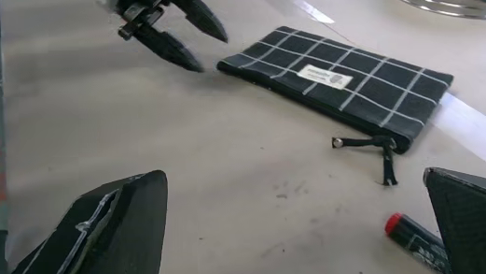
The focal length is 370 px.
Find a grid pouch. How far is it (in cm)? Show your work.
Pixel: (386, 97)
Edge pixels: (222, 60), (426, 121)
Span in the image = √((426 - 222)² + (121 - 60)²) = 213 px
Actual span ≈ 20.1 cm
Depth = focal length × actual span / span in the image = 370 × 20.1 / 213 = 34.9 cm
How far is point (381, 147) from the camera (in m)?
0.29
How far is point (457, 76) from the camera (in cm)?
37.8
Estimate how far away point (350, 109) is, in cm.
31.5
